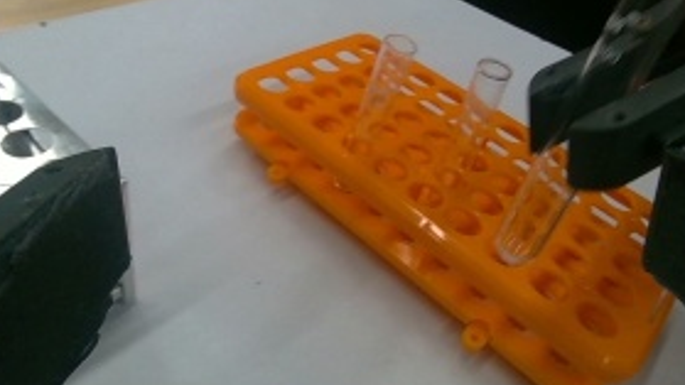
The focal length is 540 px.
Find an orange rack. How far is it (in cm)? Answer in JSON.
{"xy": [565, 312], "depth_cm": 21.9}
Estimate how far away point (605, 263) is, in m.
0.24
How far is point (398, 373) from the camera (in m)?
0.24
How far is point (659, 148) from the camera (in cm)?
13.5
